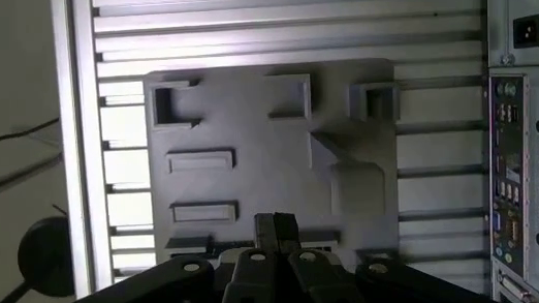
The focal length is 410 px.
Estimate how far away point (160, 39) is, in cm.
35.9
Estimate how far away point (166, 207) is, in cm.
36.0
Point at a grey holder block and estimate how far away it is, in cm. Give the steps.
Position in the image: (189, 160)
Edge pixels: (167, 163), (233, 159)
Size in the image = √((233 − 167)² + (163 − 159)²) = 66 px
Actual size ≈ 5.7 cm
Distance = focal length × actual size ÷ size in the image = 410 × 5.7 ÷ 66 = 35.4 cm
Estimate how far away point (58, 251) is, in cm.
116.9
